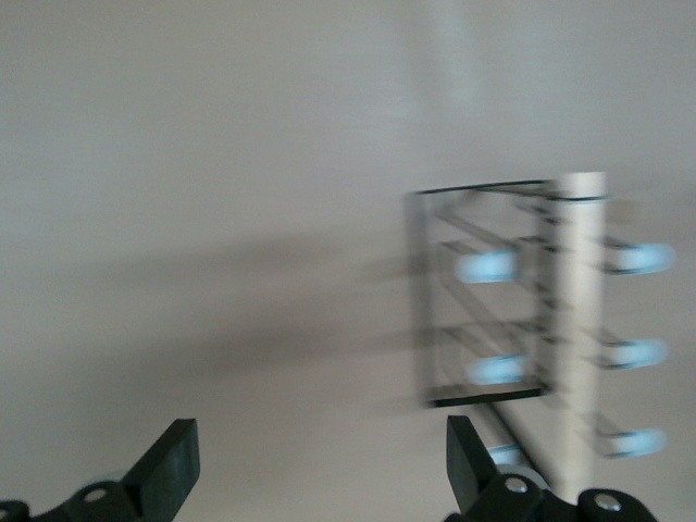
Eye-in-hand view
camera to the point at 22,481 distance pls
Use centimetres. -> About 45.6 centimetres.
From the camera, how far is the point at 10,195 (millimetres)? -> 391 millimetres from the camera.
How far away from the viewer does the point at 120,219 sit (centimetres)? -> It's 40.0 centimetres away.
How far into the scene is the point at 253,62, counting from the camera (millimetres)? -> Looks like 375 millimetres.
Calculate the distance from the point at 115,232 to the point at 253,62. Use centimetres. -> Roughly 20.6 centimetres.
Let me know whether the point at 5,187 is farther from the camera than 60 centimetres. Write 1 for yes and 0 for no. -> 0
